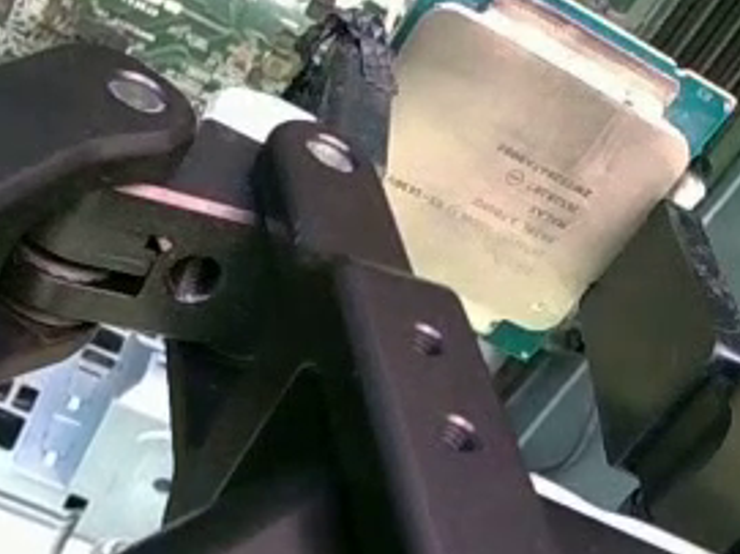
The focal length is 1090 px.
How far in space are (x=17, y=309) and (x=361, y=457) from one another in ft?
0.152

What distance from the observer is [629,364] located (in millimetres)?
147

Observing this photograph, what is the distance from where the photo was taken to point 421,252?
6.34 inches

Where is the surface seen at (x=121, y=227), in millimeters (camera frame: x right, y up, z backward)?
(-24, 5, -107)

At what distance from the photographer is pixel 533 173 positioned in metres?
0.159

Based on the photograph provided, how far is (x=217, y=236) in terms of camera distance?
0.109 m

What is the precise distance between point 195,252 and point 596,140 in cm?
7.0

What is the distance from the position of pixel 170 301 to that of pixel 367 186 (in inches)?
0.93

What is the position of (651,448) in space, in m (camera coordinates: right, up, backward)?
(0.035, -0.022, -0.134)

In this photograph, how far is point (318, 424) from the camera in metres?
0.092

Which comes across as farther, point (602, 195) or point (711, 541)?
point (602, 195)

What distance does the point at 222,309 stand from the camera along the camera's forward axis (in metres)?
0.114

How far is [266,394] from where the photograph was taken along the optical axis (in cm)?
10.1

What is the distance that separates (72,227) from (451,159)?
0.223 ft

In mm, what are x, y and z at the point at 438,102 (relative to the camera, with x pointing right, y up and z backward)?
(10, 25, -155)

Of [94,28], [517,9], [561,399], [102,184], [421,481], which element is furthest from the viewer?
[561,399]

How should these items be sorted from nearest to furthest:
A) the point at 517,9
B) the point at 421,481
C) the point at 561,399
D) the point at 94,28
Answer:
1. the point at 421,481
2. the point at 517,9
3. the point at 94,28
4. the point at 561,399

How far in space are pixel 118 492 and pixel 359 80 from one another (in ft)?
0.692

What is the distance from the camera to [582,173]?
0.158 meters

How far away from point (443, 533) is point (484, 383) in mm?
20

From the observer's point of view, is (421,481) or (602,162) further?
(602,162)

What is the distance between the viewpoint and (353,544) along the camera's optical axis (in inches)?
3.03
